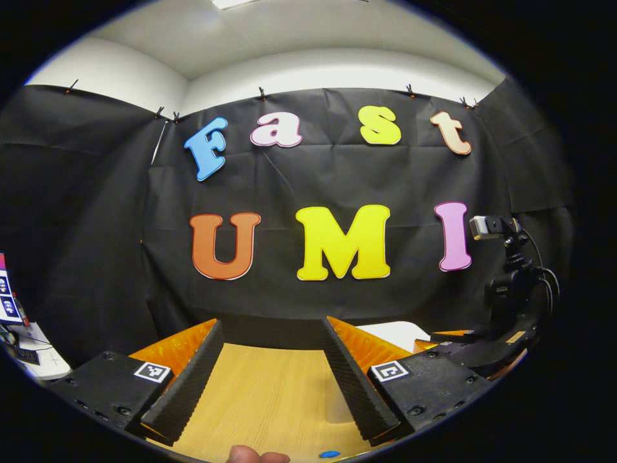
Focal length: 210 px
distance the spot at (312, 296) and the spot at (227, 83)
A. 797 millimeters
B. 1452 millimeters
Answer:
B
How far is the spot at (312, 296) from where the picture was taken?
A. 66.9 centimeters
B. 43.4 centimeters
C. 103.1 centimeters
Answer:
A
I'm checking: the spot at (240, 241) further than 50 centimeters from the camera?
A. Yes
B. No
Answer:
A
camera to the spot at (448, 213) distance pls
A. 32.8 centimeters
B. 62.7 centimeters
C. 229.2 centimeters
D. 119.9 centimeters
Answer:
B
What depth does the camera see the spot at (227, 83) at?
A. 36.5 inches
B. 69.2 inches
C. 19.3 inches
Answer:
A
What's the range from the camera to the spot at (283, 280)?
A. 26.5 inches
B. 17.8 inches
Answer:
A
